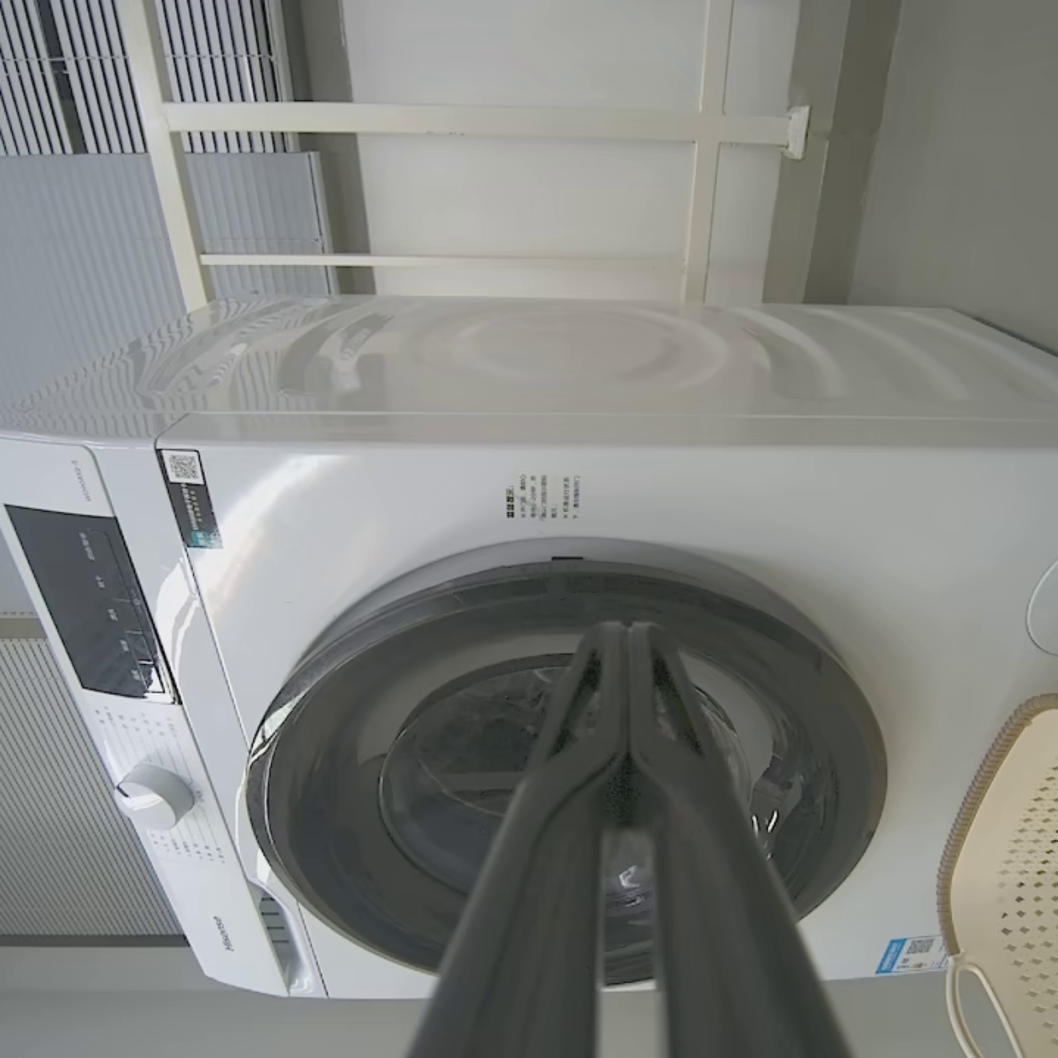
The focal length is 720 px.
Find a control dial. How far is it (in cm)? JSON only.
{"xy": [156, 795], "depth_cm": 53.3}
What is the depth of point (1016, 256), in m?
0.698
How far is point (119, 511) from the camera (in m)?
0.422
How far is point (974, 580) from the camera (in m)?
0.475
